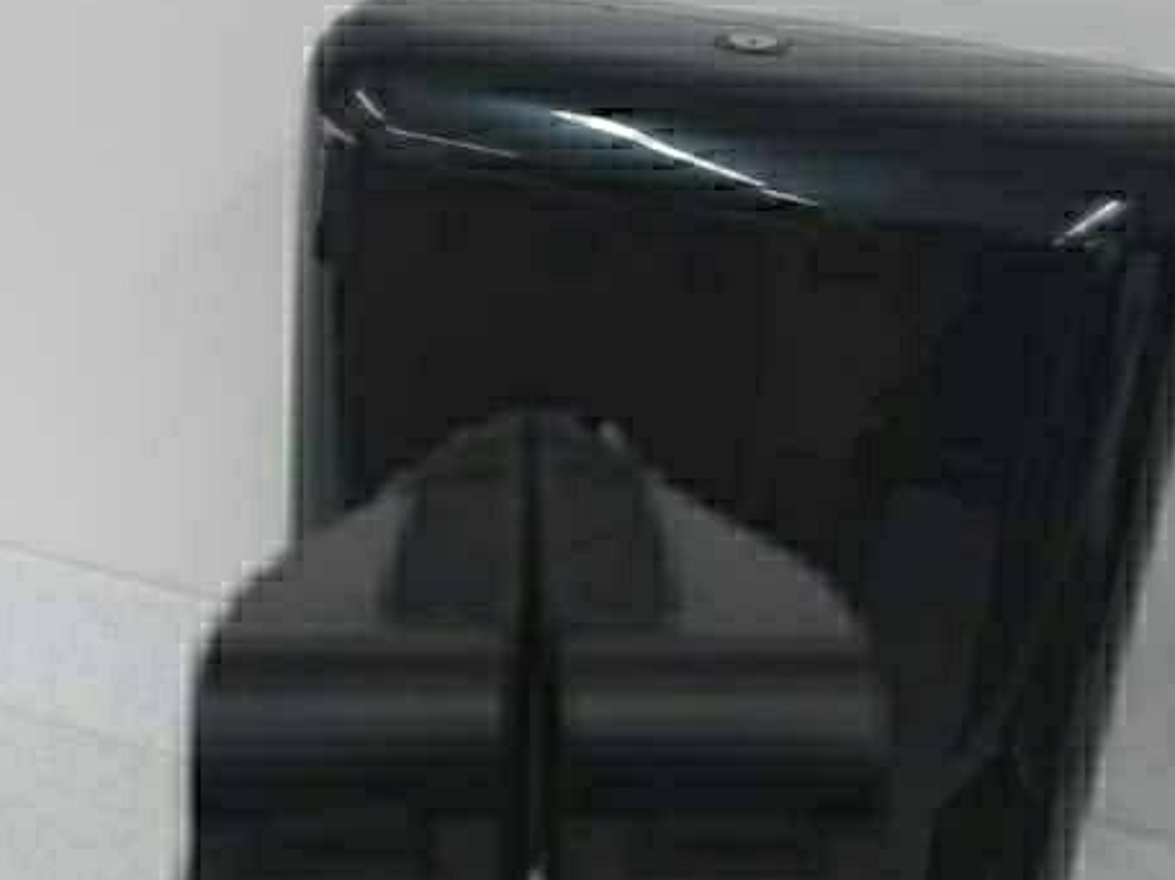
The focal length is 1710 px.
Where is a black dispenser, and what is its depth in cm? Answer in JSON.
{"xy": [759, 304], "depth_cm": 53.2}
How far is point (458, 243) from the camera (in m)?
0.560
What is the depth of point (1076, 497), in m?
0.536
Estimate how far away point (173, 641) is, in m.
0.862
